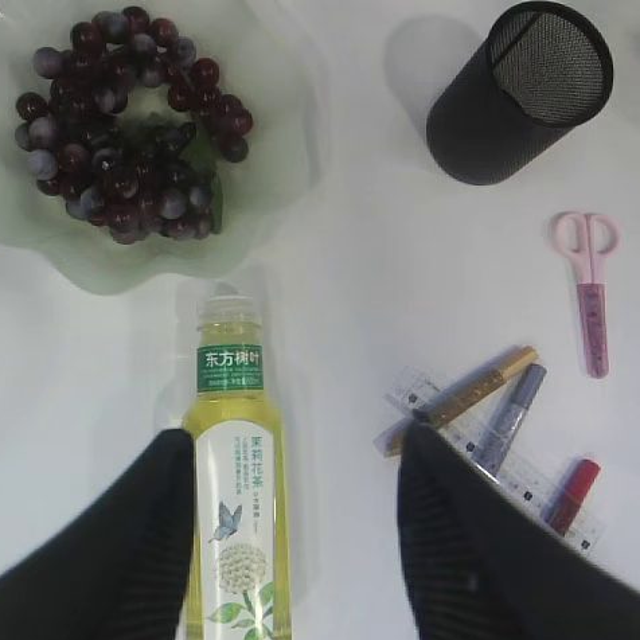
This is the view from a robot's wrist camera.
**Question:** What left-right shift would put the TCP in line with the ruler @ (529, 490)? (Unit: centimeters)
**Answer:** For the ruler @ (529, 490): 16.0 cm to the right.

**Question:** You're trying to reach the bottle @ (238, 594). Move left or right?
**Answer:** Left.

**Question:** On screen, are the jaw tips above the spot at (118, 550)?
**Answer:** Yes.

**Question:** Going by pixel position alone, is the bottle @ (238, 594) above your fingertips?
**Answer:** No.

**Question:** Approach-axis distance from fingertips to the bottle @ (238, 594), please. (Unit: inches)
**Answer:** 6.9 in in the pointing direction.

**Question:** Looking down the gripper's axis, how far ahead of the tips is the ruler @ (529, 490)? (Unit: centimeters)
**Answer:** Still 27.2 cm.

